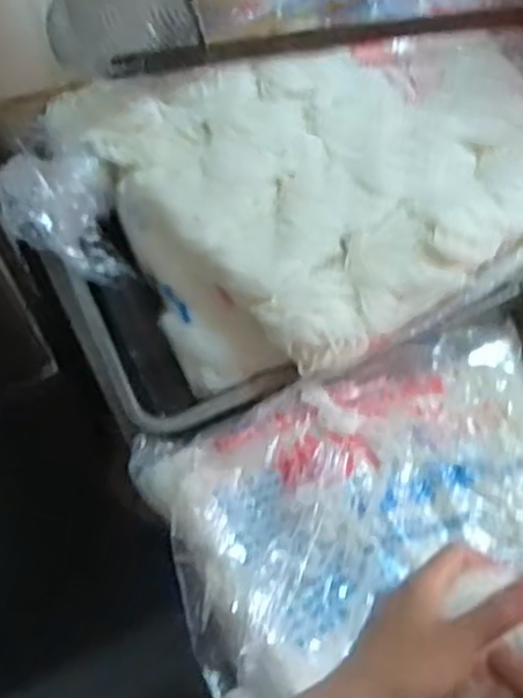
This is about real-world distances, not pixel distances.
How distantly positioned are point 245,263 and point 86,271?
169 mm

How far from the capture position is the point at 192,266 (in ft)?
2.377

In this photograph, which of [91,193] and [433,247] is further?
[91,193]

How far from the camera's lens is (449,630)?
15.48 inches

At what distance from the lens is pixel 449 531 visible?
62.8 cm

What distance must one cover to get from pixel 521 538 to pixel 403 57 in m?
0.529

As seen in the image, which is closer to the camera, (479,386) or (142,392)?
(479,386)

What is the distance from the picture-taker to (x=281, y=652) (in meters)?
0.551

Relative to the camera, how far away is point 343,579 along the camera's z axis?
611 mm

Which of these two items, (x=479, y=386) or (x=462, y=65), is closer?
(x=479, y=386)

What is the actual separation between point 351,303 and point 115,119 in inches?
12.74

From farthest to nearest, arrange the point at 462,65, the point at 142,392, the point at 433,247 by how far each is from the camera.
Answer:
1. the point at 462,65
2. the point at 142,392
3. the point at 433,247

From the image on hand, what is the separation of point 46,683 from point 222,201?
35.96 inches

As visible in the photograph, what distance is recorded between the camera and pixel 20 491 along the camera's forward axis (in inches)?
45.44

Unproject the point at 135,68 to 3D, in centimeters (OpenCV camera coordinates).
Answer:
(-12.0, -27.3, 77.7)

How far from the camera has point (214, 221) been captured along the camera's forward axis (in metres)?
0.713

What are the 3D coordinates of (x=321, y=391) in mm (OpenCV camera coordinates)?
(52, 35, 679)

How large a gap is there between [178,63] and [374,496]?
0.473m

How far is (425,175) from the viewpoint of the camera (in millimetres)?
741

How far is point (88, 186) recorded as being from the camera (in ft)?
2.611

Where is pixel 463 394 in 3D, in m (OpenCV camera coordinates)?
(0.178, 0.039, 0.689)

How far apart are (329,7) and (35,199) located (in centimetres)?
39.8

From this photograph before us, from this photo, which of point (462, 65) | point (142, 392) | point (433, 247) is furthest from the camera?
point (462, 65)
